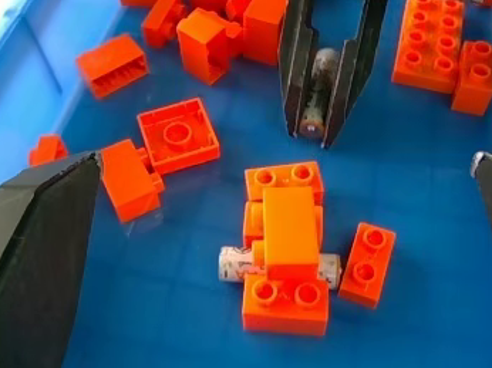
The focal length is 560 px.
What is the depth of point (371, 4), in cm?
22.4
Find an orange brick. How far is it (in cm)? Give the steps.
Location: (374, 242)
Endpoints: (357, 302), (378, 228)
Span in the image = sqrt((378 - 357)^2 + (302 - 228)^2) = 77 px
True span: about 2.9 cm
Depth = focal length * true span / span in the image = 560 * 2.9 / 77 = 21.1 cm
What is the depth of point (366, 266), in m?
0.209
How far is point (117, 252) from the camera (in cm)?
22.7
